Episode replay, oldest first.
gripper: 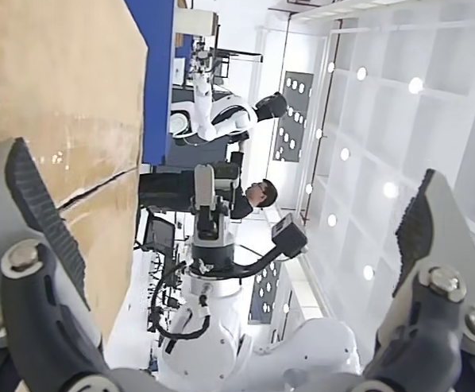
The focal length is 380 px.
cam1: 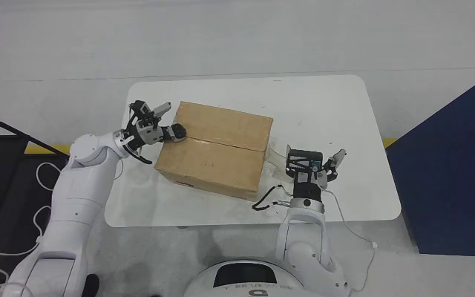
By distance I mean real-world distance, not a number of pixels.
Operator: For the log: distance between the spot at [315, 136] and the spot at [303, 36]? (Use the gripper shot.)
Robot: about 2.53 m
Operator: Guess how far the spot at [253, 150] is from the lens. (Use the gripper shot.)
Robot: about 9.67 m
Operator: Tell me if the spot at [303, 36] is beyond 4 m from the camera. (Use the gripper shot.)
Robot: yes
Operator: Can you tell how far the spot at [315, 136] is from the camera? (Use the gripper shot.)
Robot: about 9.85 m
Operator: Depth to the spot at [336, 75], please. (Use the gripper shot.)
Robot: about 9.62 m
